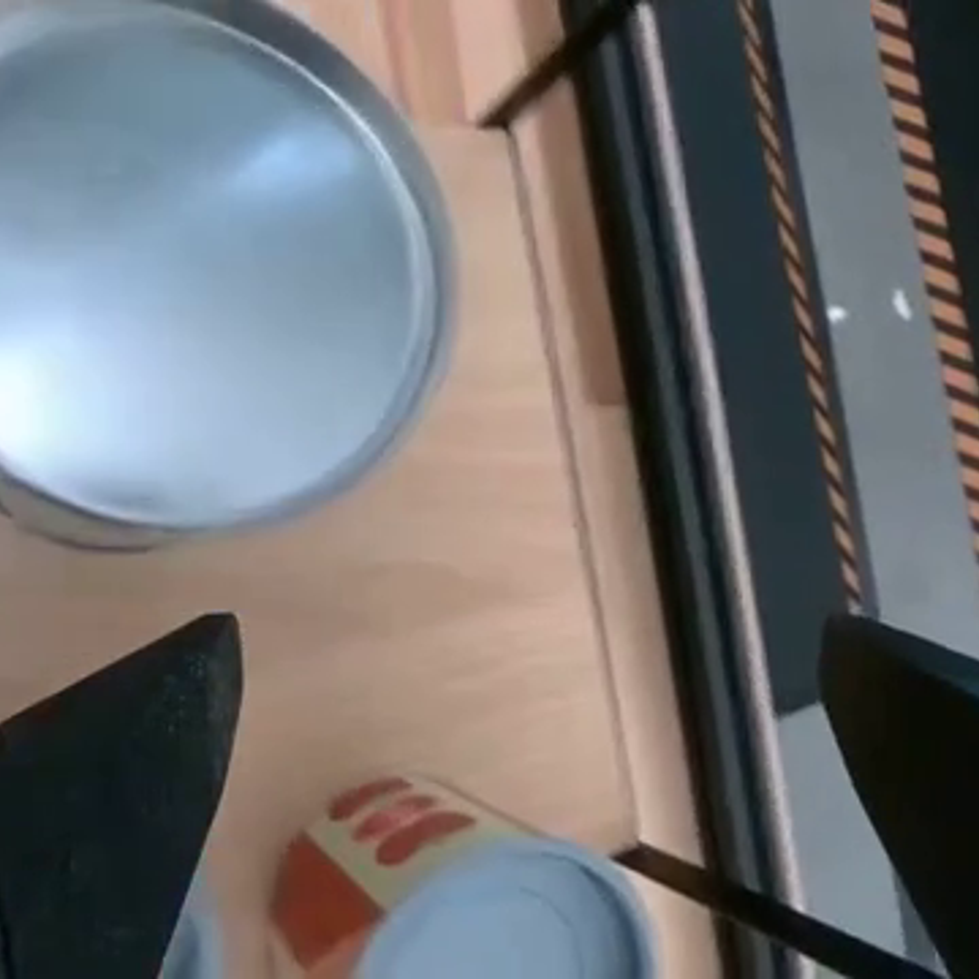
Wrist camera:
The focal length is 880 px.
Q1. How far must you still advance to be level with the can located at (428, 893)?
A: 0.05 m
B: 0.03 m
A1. B

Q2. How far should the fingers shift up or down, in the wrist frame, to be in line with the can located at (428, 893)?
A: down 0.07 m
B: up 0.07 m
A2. A

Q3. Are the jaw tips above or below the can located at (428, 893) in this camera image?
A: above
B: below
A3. A

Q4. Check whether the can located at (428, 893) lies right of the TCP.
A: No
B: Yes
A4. A

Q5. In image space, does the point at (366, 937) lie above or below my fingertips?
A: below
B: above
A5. A

